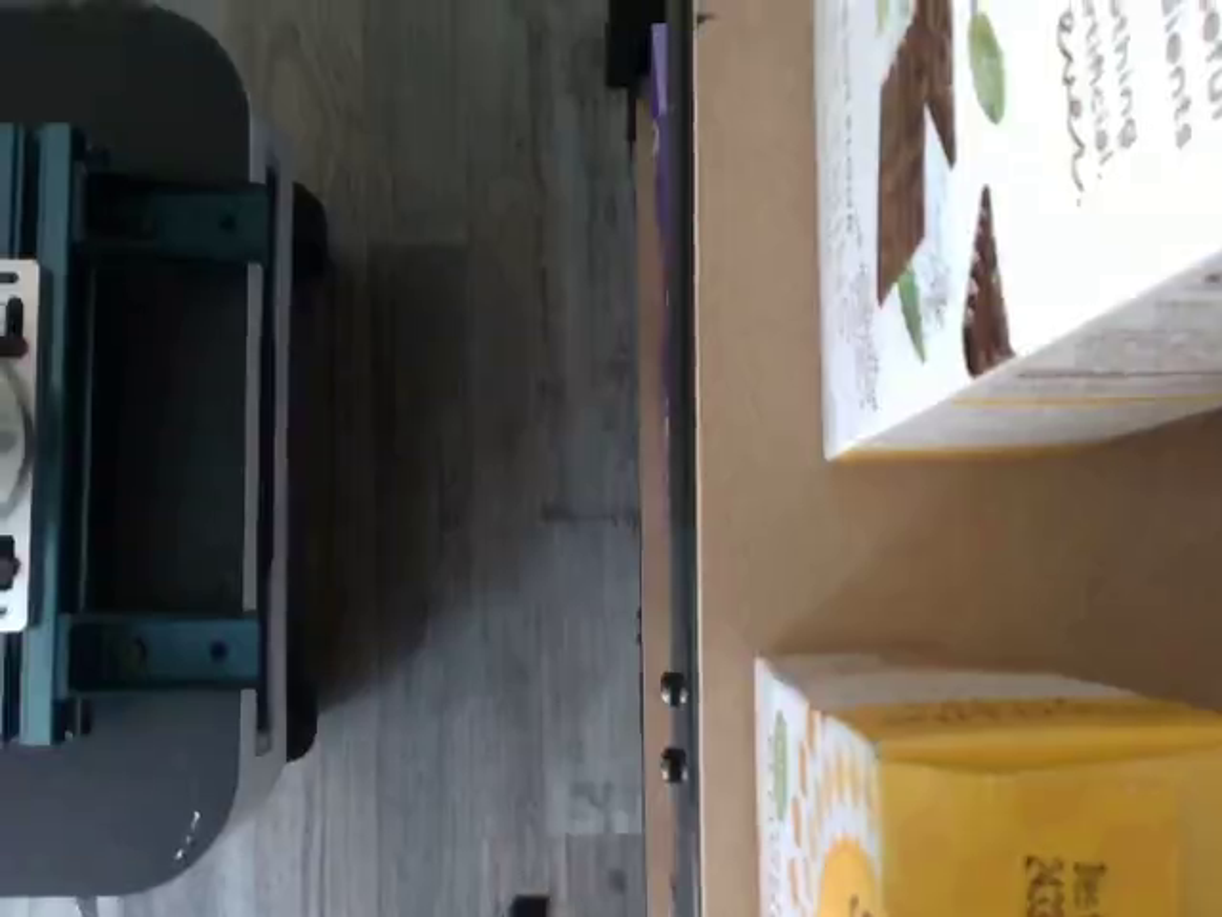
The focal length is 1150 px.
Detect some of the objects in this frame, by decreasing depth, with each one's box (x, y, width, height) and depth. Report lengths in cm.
1. white cardboard box: [813, 0, 409, 458], 13.0 cm
2. yellow cardboard box: [756, 657, 466, 260], 12.9 cm

